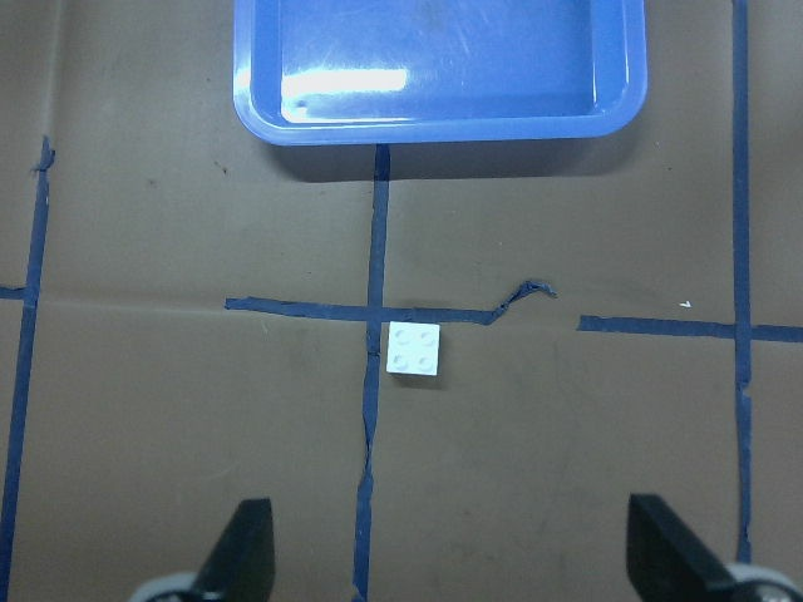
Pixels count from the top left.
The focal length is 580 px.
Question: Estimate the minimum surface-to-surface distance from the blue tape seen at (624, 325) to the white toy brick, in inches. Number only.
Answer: 4

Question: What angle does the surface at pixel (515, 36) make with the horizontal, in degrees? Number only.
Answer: 0

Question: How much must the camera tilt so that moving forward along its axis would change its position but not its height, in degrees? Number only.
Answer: 84

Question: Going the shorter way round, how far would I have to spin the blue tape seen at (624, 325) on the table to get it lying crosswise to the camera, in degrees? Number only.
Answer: 4

